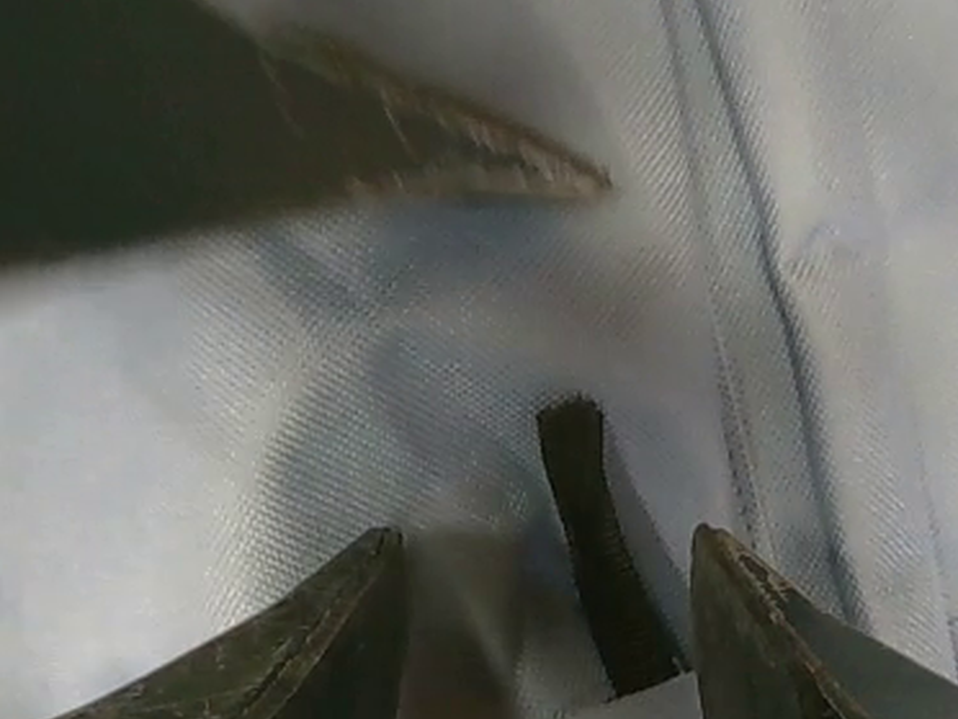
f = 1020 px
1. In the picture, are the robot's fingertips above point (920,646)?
Yes.
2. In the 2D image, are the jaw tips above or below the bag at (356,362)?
In the 2D image, the jaw tips are below the bag at (356,362).
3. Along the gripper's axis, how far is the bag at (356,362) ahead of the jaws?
About 0.017 metres along the axis.
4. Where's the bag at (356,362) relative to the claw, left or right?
left
